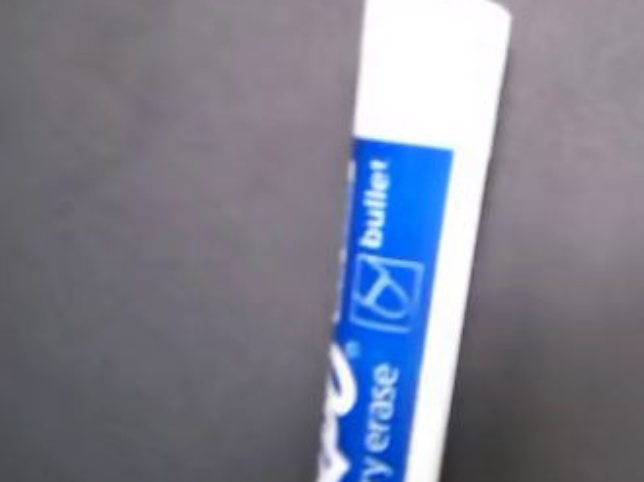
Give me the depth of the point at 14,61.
0.117 m
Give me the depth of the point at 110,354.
0.117 m
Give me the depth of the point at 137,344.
0.115 m
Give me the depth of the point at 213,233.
0.109 m
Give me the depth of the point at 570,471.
0.095 m
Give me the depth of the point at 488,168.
0.094 m
